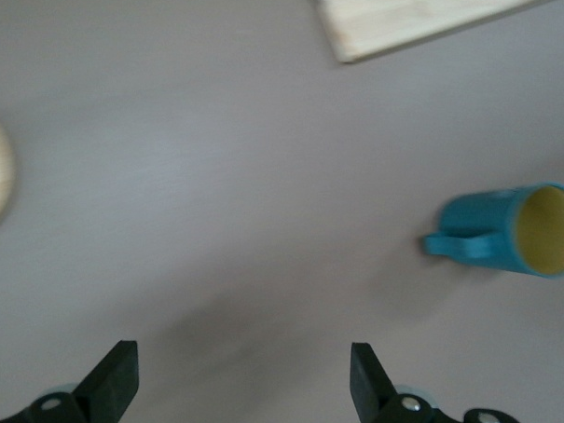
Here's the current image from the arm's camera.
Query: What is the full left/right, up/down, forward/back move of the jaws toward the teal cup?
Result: 21 cm right; 4 cm up; 14 cm forward
